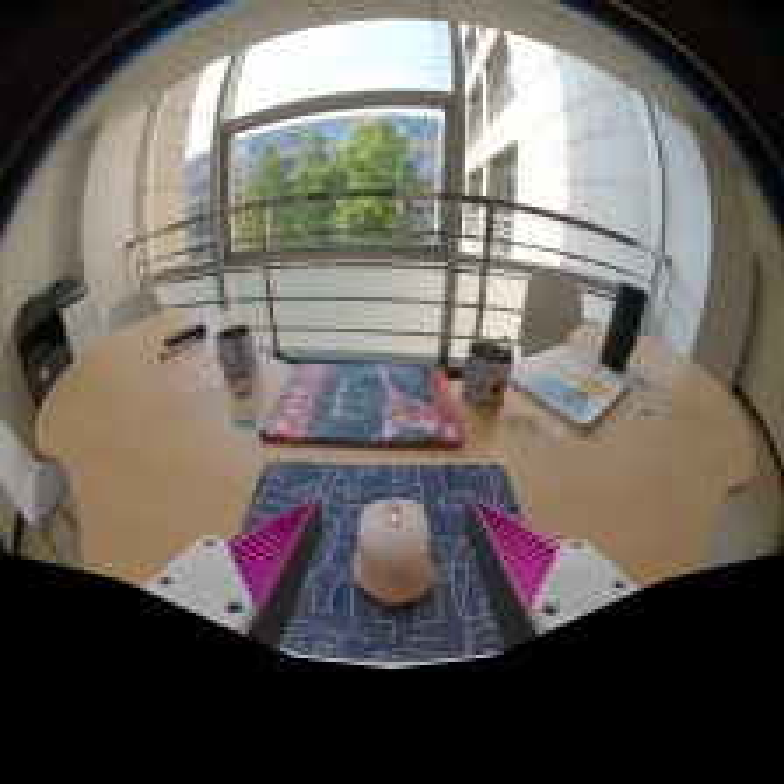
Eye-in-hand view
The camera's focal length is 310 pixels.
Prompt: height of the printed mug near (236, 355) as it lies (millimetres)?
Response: 79 mm

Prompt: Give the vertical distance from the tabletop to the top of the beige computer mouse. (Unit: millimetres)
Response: 46 mm

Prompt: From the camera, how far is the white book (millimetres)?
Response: 526 mm

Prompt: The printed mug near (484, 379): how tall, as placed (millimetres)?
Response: 76 mm

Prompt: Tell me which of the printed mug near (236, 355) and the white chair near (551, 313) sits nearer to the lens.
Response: the printed mug

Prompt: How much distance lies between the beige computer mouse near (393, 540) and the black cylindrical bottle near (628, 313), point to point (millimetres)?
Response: 689 mm

